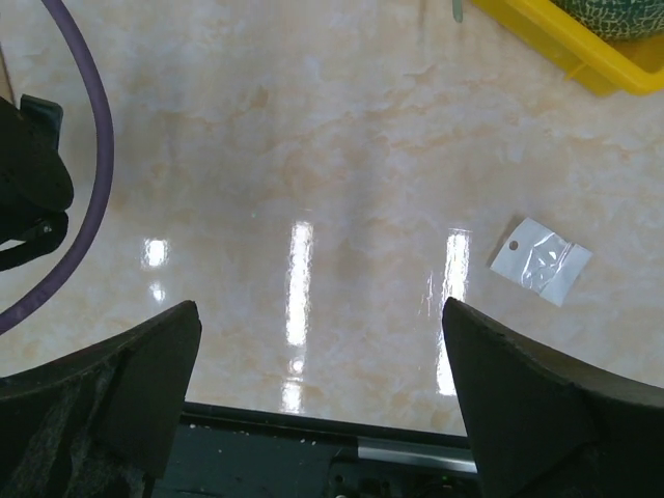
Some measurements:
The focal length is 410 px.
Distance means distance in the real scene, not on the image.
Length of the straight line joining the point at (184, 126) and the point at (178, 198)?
6 cm
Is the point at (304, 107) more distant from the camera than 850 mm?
no
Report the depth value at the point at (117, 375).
9 cm
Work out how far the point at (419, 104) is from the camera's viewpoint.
34 cm
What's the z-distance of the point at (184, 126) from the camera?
36 cm
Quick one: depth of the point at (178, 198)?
36 cm
